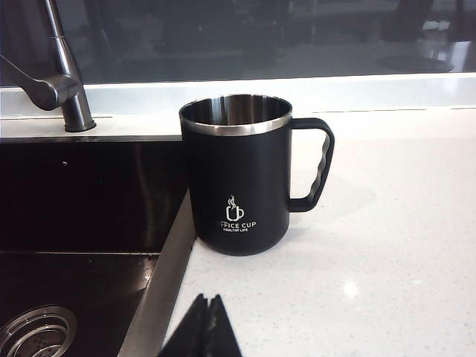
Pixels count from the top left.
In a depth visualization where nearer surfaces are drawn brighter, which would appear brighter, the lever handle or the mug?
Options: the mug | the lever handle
the mug
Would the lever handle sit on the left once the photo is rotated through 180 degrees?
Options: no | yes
no
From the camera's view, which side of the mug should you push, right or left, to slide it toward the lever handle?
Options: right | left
right
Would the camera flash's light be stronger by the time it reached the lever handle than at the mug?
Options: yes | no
no
